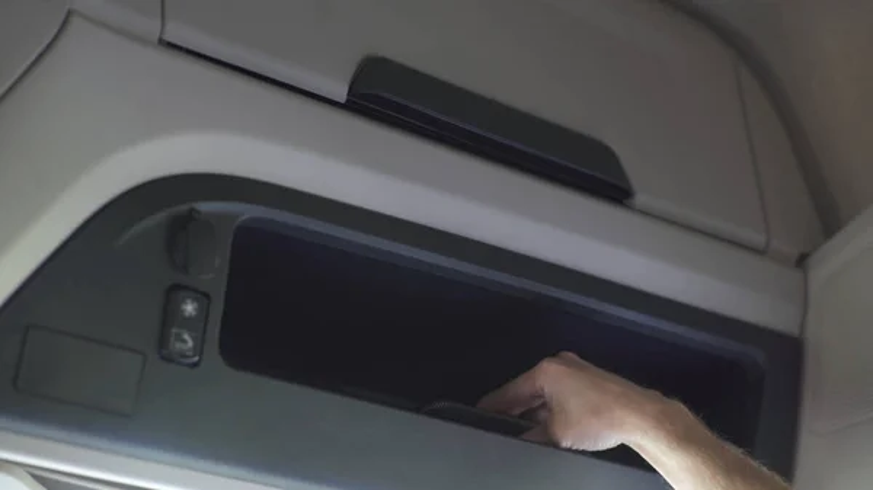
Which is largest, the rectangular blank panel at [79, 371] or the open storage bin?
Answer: The open storage bin.
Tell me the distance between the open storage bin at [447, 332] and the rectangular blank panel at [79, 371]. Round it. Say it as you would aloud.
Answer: Forty-one centimetres.
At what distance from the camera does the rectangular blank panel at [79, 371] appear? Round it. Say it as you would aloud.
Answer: One hundred twenty-two centimetres.
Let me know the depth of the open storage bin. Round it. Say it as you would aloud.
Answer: One hundred fifty-three centimetres.
